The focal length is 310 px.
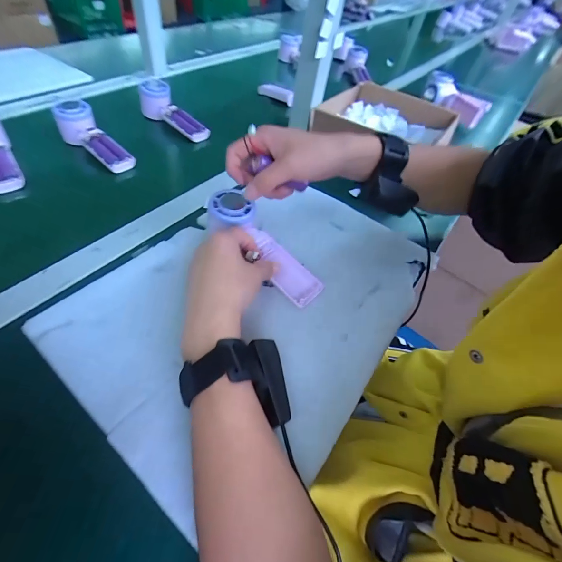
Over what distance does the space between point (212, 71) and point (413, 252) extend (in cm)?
78.1

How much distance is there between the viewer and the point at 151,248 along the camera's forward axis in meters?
0.361

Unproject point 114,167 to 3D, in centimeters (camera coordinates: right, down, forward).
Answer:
(-25.9, -17.6, 45.3)

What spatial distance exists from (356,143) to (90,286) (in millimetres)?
320

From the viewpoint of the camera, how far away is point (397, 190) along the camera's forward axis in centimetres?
35.2

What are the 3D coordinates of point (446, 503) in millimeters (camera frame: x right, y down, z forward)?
(138, 186, 273)

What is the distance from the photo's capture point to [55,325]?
0.914 feet

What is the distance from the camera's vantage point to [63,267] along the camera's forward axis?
1.095 ft

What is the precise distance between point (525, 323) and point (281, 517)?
193mm

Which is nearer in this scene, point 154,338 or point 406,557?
point 154,338

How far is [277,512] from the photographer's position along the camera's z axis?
0.615 feet

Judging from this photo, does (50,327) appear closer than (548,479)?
No

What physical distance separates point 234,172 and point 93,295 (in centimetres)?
19.5

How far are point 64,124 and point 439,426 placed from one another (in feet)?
2.262

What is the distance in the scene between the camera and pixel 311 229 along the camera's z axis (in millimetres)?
414

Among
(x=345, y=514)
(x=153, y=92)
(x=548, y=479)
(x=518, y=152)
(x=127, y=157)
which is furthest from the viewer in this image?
(x=153, y=92)

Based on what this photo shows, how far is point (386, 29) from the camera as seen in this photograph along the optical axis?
164.3cm

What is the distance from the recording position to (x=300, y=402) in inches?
11.12

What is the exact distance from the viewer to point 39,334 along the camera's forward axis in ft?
0.893

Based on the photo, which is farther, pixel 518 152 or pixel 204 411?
pixel 518 152

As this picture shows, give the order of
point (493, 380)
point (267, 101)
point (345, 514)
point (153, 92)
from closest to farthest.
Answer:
1. point (493, 380)
2. point (345, 514)
3. point (153, 92)
4. point (267, 101)

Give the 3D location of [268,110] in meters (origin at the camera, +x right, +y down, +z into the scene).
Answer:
(-0.031, -0.405, 0.714)

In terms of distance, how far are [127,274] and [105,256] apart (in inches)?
1.98
